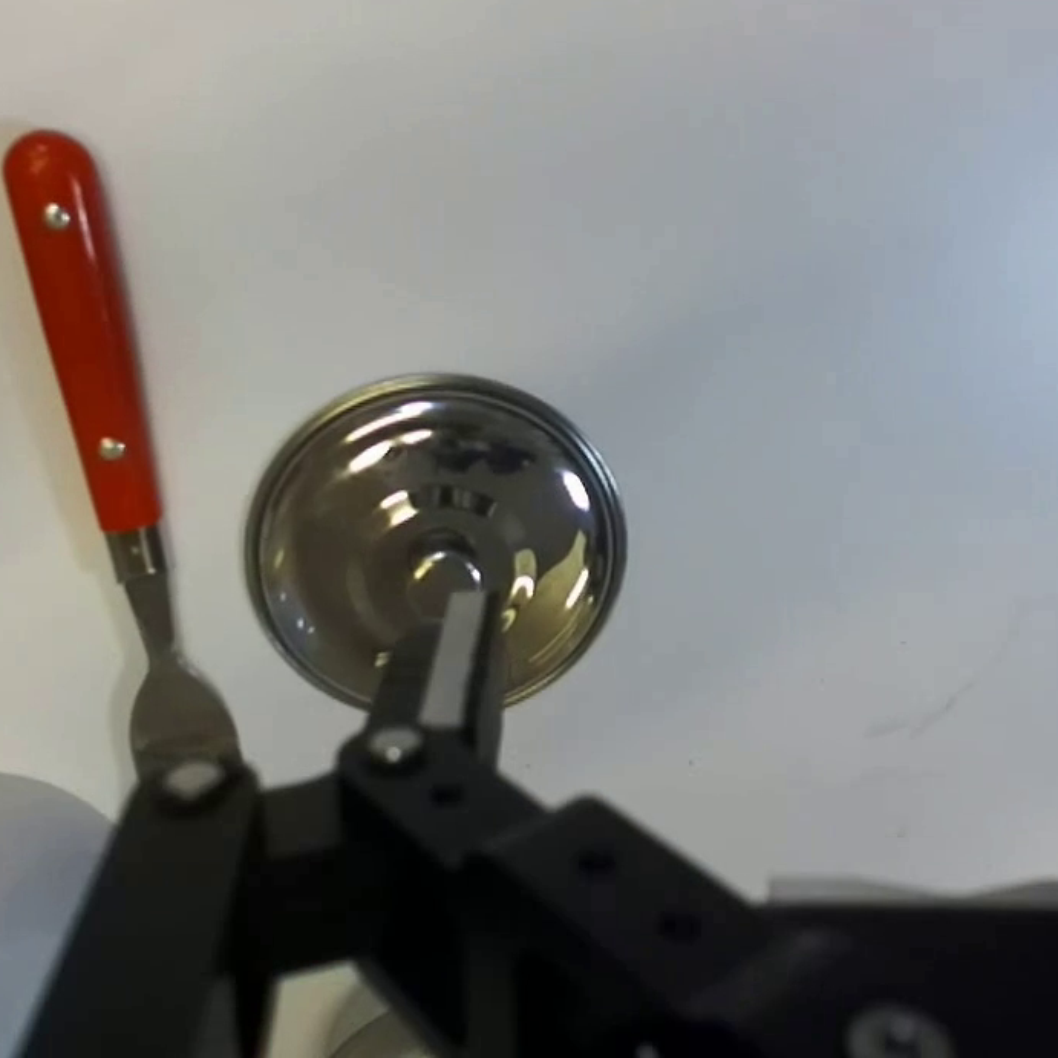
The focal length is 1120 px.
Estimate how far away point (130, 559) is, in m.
0.260
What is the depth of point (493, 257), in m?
0.258
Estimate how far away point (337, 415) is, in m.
0.260
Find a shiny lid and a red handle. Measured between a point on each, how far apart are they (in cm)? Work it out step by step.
Shiny lid: at (438, 493), depth ≈ 26.5 cm
Red handle: at (63, 225), depth ≈ 23.1 cm
Gap in the image plane ≈ 9.1 cm
Depth gap = 26.5 − 23.1 = 3.4 cm
Straight-line distance = √(gap in the image plane² + depth gap²) = √(9.1² + 3.4²) = 9.7 cm
